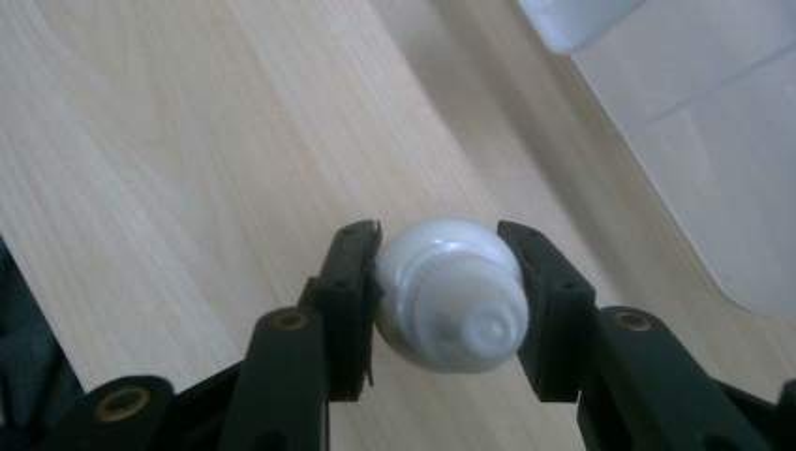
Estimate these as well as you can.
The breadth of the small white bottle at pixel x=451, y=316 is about 0.027 metres.
